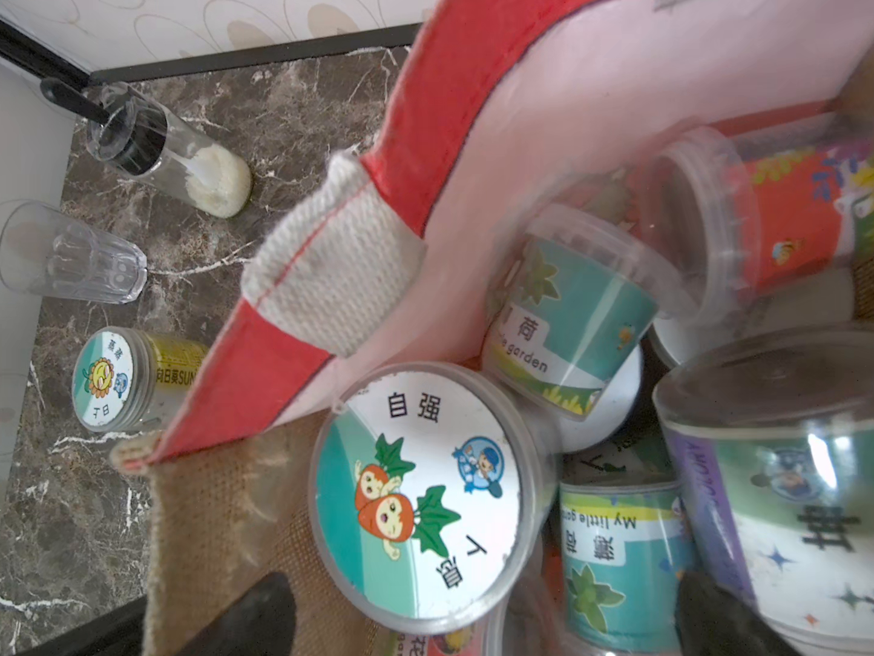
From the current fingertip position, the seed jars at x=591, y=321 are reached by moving 4.0 centimeters right, 3.1 centimeters up and 8.2 centimeters forward.
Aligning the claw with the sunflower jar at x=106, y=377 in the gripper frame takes 31.8 centimeters left and 7.5 centimeters down.
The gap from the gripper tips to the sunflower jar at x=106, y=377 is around 40.1 centimeters.
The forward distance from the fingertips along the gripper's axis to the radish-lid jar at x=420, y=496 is 3.9 centimeters.
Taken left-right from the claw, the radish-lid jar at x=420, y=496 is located 2.2 centimeters left.
